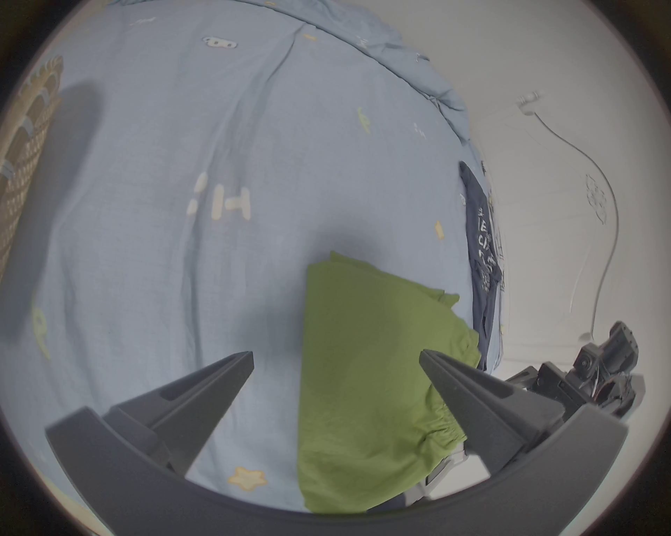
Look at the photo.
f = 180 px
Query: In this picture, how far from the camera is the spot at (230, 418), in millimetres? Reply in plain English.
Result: Its depth is about 101 mm.
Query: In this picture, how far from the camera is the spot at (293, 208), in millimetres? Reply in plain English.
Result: Its depth is about 150 mm.
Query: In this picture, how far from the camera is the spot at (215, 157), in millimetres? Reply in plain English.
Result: Its depth is about 114 mm.
